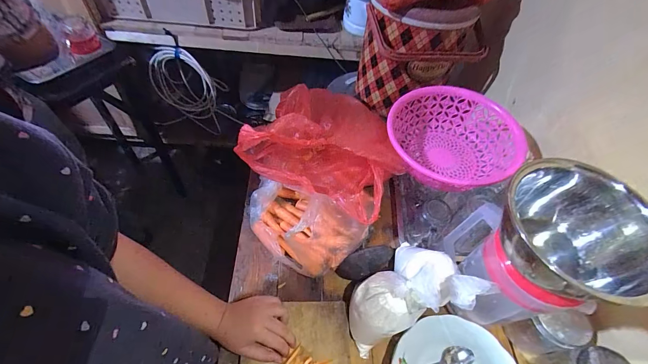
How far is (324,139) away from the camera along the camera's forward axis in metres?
0.526

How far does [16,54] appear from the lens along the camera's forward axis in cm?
52.3

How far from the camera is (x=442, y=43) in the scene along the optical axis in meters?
0.744

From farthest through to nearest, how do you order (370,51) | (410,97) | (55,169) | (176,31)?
(176,31) > (370,51) > (410,97) > (55,169)

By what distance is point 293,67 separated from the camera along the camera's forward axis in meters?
1.365

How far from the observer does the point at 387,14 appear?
29.04 inches

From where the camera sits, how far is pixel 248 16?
107.3cm

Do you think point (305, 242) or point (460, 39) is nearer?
point (305, 242)

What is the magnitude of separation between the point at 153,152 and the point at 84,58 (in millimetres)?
745

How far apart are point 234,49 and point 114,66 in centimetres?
39.4

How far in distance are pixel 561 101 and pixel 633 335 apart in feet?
1.496

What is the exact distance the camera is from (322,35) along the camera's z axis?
1.171 metres

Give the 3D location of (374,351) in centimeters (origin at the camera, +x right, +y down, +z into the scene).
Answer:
(8.7, 29.1, 52.9)

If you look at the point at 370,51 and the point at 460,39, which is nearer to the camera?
the point at 460,39

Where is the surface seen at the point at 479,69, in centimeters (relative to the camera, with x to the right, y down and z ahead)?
(43.1, -31.1, 85.1)

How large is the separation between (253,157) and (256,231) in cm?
15.1

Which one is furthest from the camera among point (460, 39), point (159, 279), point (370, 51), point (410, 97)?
point (370, 51)

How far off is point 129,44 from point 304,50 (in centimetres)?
63.6

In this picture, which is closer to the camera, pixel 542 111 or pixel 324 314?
pixel 324 314

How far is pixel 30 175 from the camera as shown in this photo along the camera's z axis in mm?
228

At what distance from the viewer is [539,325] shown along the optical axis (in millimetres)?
492

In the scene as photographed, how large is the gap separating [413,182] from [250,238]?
15.21 inches

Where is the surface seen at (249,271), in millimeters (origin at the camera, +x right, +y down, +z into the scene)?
(-142, 171, 589)
